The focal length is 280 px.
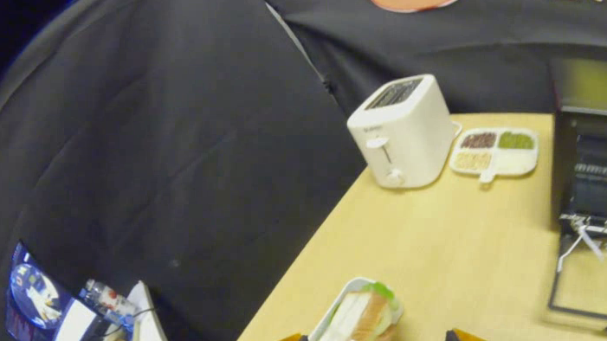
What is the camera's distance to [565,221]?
0.721 feet

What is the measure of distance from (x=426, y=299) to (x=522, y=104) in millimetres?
615

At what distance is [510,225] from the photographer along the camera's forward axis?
1.024 ft

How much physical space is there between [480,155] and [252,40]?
0.72 meters

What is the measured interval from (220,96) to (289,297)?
635mm

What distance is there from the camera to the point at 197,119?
756 mm

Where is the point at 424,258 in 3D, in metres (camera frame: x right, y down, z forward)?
(0.169, 0.140, 0.346)

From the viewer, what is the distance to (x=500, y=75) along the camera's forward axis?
1.754ft

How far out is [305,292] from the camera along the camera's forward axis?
40.2cm

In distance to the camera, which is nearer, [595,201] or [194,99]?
[595,201]

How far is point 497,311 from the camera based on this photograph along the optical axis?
215mm

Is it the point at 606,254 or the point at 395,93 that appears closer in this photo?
the point at 606,254

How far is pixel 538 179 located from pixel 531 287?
25.0cm

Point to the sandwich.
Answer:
[356, 335]

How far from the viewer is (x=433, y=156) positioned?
0.46 metres

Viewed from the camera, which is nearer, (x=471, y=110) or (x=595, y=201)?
(x=595, y=201)

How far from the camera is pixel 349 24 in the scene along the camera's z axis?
684 mm

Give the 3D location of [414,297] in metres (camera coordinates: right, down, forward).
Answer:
(0.136, 0.182, 0.297)
